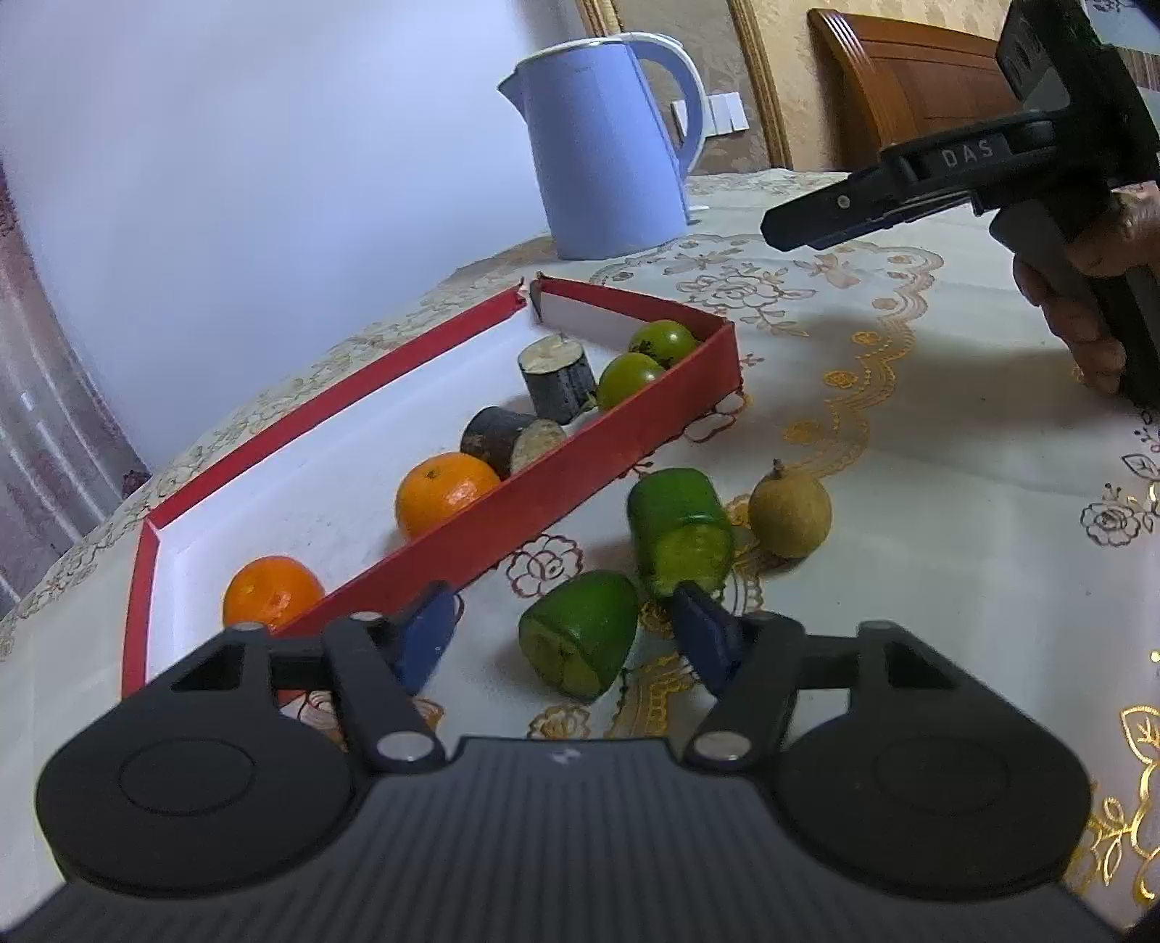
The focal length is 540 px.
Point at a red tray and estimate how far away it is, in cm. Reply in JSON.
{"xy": [617, 429], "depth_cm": 21.5}
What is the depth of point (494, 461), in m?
0.220
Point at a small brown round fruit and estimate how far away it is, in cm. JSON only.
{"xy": [789, 511], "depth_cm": 16.1}
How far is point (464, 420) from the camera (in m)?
0.310
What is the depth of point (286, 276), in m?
0.919
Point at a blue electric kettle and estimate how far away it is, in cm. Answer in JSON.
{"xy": [609, 146], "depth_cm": 46.7}
